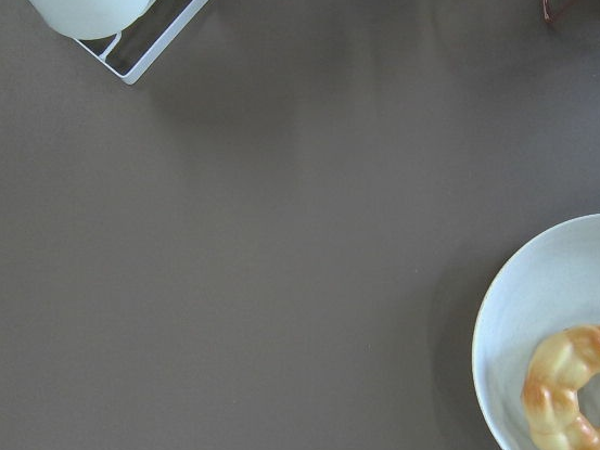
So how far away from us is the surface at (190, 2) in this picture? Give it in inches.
Approx. 16.0 in.
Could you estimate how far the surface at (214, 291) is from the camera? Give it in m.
Approx. 0.369 m.
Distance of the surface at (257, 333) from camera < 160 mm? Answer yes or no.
No.
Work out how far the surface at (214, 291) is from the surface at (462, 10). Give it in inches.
Approx. 11.4 in.
